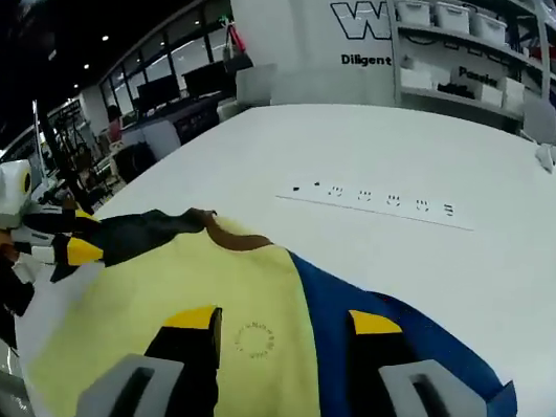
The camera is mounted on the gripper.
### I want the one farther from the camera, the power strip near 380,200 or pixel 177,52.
pixel 177,52

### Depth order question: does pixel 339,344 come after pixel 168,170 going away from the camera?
no

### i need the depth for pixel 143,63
~3.343 metres

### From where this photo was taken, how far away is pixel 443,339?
~0.119 metres

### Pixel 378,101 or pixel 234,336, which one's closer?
pixel 234,336

